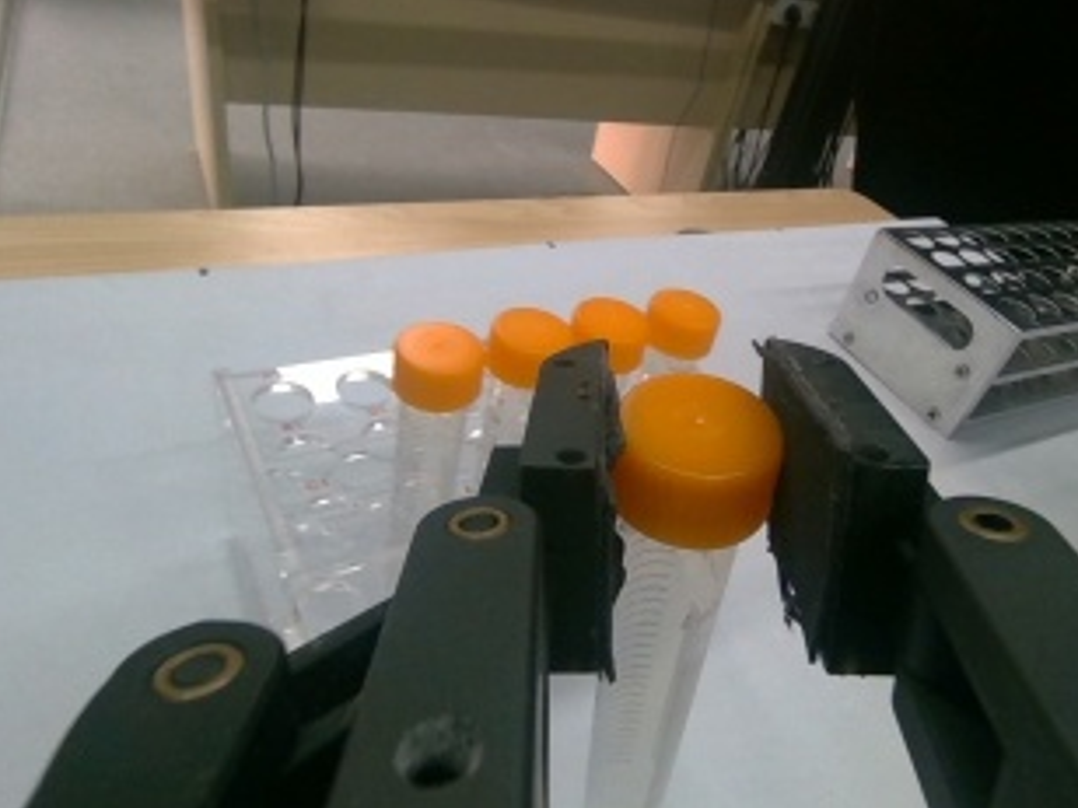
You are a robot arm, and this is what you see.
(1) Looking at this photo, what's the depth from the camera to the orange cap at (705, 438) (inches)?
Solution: About 3.8 in
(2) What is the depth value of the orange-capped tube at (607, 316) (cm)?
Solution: About 19.8 cm
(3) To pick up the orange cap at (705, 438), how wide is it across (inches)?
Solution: About 0.8 in
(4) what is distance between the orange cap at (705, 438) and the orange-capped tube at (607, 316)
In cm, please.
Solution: About 10.4 cm
